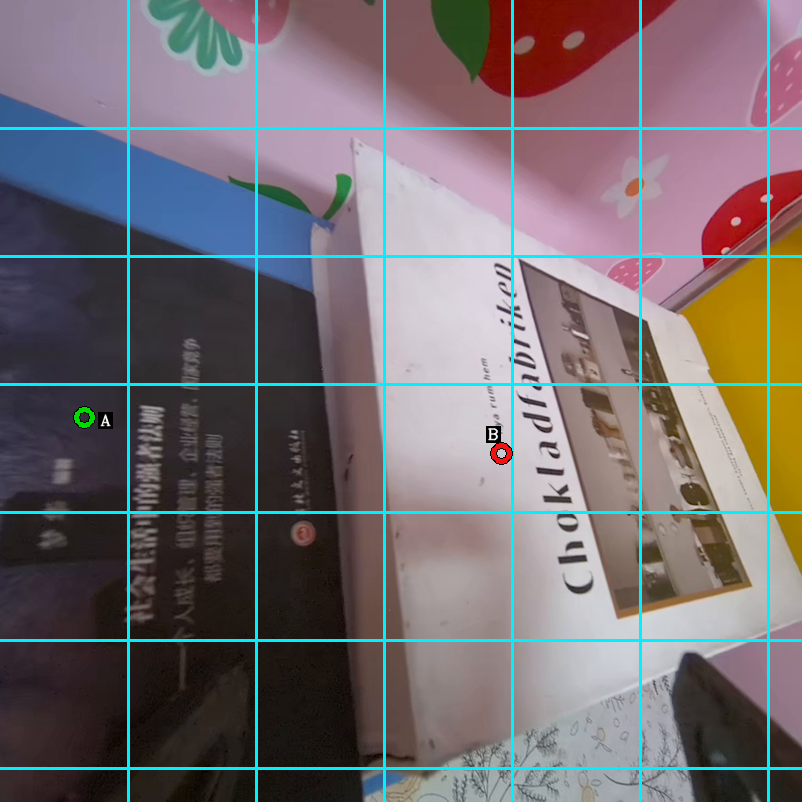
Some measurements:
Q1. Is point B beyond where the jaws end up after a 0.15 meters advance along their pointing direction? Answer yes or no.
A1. No

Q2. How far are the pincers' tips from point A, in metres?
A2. 0.101 meters

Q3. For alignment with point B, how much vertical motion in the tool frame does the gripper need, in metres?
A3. Up by 0.014 meters

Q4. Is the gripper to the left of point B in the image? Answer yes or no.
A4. Yes

